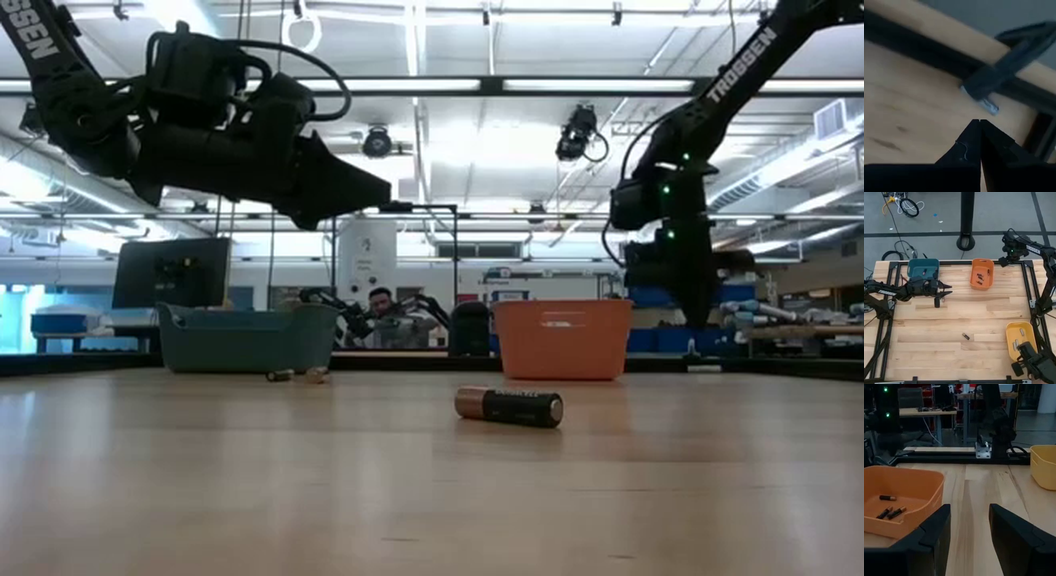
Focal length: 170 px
The orange bin at pixel (x=909, y=484) right of the gripper? (Y/N)
N
how far forward along the tool axis is the orange bin at pixel (x=909, y=484) relative to the finger tips
In m, please.
0.269 m
